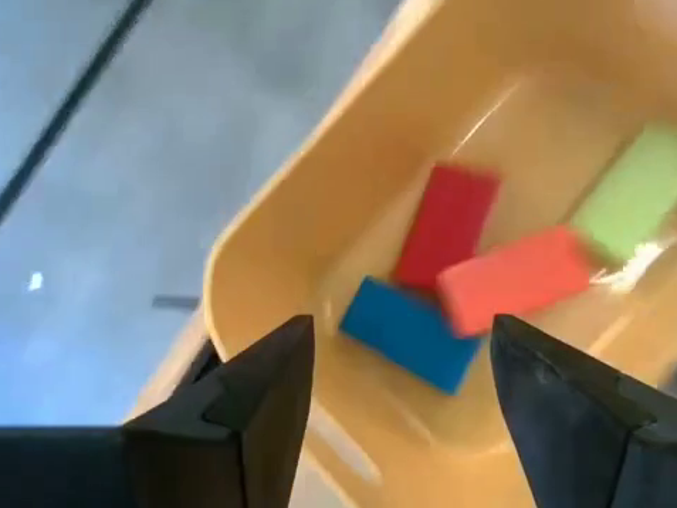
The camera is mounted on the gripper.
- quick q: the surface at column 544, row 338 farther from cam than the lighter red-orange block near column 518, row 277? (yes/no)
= No
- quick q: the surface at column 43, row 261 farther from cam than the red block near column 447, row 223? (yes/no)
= Yes
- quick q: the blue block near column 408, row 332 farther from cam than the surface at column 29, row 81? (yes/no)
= No
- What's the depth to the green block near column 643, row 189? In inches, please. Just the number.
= 7
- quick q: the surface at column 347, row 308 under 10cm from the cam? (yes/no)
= No
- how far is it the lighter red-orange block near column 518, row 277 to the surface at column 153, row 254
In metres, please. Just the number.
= 1.07
